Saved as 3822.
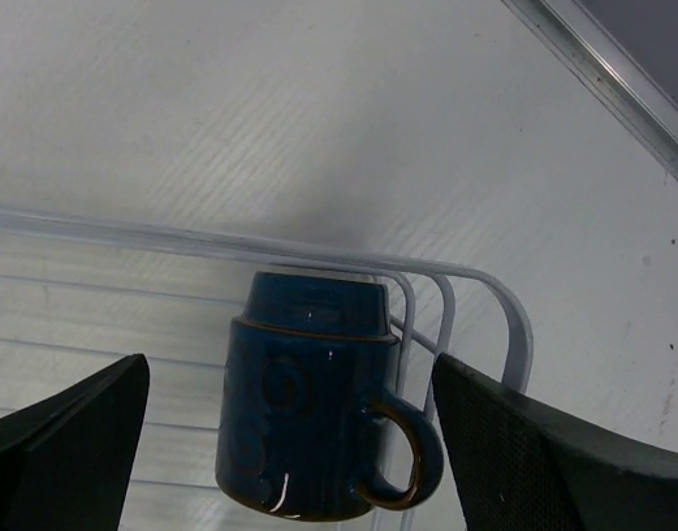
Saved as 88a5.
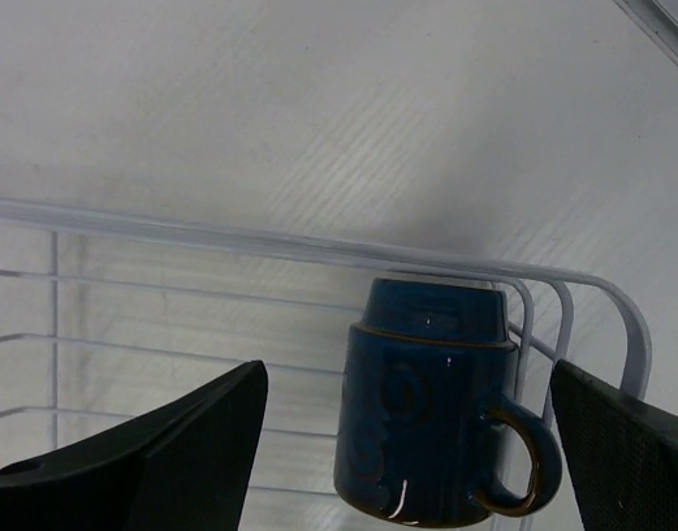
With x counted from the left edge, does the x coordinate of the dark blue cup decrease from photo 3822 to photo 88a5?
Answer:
no
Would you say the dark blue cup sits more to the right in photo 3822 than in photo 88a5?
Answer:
no
